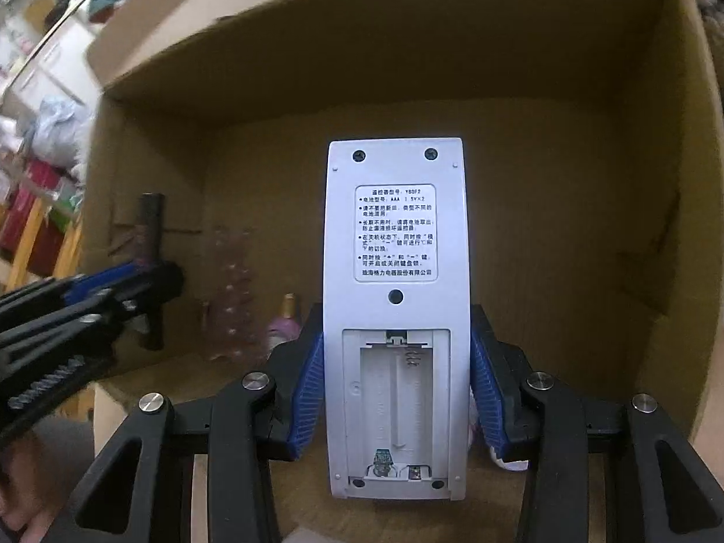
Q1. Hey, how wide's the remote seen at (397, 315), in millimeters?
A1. 43

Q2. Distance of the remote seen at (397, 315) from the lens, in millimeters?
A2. 101

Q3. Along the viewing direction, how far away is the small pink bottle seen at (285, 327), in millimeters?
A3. 199

